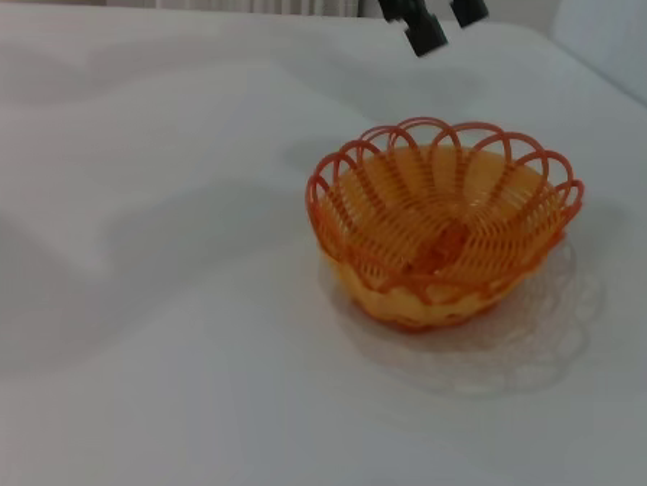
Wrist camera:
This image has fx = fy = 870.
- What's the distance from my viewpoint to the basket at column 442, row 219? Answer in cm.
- Roughly 46.9 cm
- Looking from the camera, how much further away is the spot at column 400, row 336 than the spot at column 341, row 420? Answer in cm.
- Roughly 5.3 cm
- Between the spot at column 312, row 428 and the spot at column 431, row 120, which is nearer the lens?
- The spot at column 312, row 428
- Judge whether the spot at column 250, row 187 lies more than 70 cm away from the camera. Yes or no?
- No
